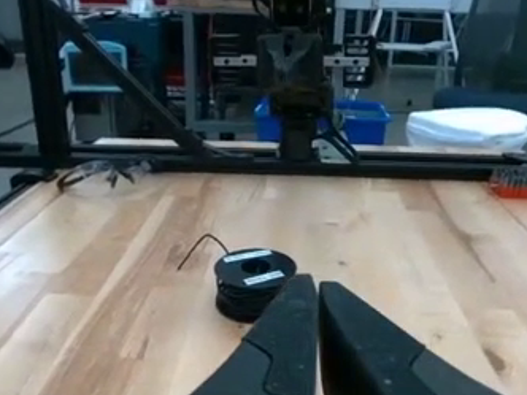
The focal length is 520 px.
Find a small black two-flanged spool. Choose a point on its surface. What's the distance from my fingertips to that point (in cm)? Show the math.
Where the fingertips would meet: pixel (318, 299), depth ≈ 10.9 cm
Small black two-flanged spool: pixel (254, 272), depth ≈ 43.3 cm
Forward = object depth − fingertip depth = 43.3 − 10.9 = 32.4 cm
Right of the fingertips ≈ -2.2 cm
Down from the fingertips ≈ 3.2 cm
Total distance = √(forward² + right² + down²) = √(32.4² + (-2.2)² + 3.2²) = 32.6 cm
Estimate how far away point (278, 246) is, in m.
0.538
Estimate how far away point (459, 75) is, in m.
3.114
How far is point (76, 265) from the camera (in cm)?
49.0
